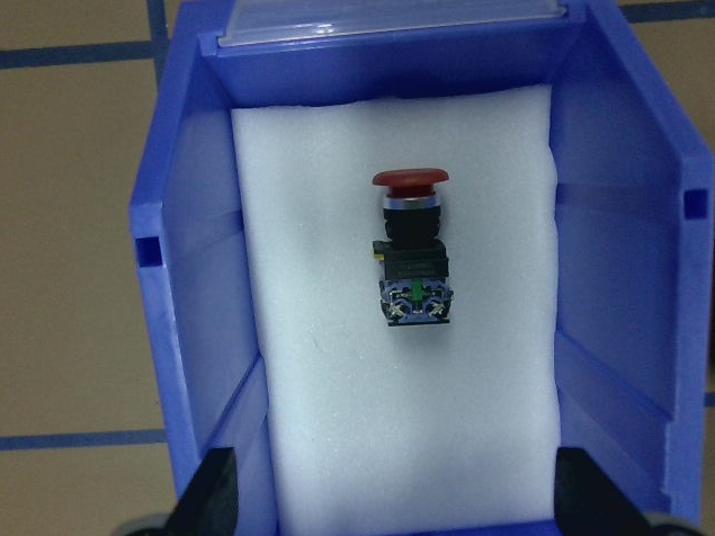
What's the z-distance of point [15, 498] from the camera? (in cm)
35.7
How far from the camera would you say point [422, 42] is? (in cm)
24.8
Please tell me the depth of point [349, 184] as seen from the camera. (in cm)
29.5
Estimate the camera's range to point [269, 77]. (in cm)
26.7
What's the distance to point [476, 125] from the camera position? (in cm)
29.0
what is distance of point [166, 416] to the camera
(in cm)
20.4
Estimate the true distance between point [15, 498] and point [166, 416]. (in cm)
24.3
